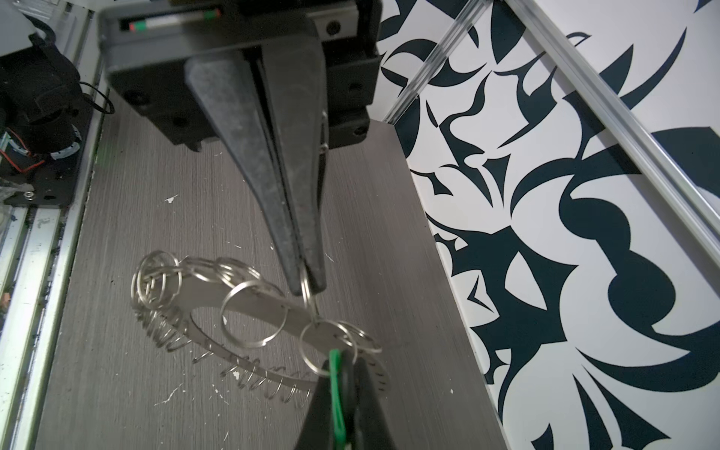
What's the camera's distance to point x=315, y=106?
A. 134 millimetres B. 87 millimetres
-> B. 87 millimetres
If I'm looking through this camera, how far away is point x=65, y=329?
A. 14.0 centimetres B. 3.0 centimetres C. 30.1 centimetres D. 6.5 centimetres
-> C. 30.1 centimetres
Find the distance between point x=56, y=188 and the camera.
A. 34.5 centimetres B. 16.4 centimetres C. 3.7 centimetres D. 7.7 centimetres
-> A. 34.5 centimetres
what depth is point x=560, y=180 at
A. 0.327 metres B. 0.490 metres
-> B. 0.490 metres
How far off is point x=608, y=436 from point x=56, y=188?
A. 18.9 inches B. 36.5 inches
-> B. 36.5 inches
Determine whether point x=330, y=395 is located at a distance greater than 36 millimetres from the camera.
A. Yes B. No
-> A. Yes
